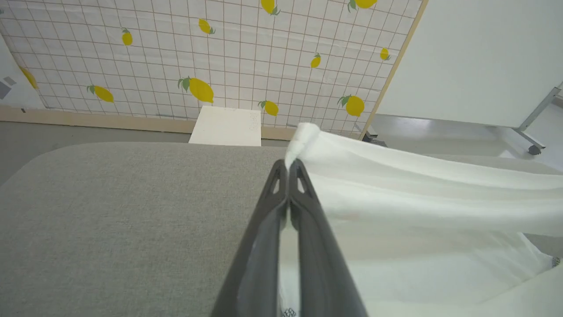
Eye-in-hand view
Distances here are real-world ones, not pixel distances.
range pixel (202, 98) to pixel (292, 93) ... 336 millimeters
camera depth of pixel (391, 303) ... 197 millimeters
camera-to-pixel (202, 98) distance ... 804 millimeters
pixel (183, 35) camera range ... 656 millimeters
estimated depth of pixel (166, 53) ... 686 millimeters
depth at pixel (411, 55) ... 940 millimeters
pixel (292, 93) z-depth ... 821 millimeters
